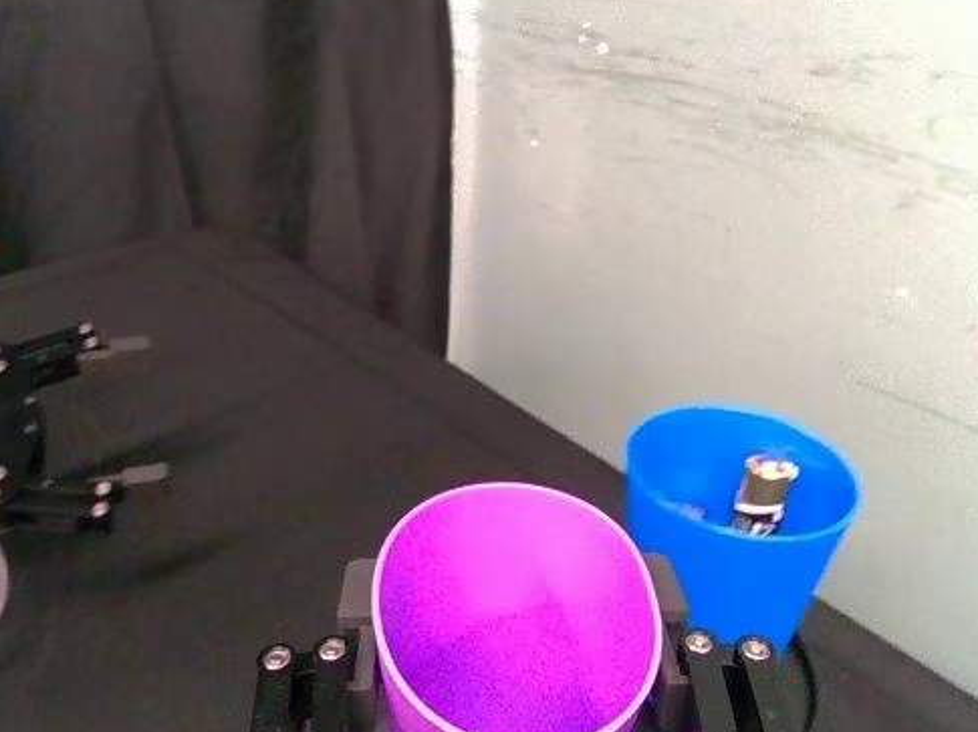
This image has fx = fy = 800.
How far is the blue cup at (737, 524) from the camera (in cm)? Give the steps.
True size ≈ 5.8 cm
Opposite edges: (625, 468), (827, 569)
Apparent size = √((827 - 625)² + (569 - 468)²) = 226 px
Distance from the camera = focal length × true size / apparent size = 800 × 5.8 / 226 = 20.5 cm
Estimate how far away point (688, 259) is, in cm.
76.2
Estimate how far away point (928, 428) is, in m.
0.634
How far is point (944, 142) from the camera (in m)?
0.557
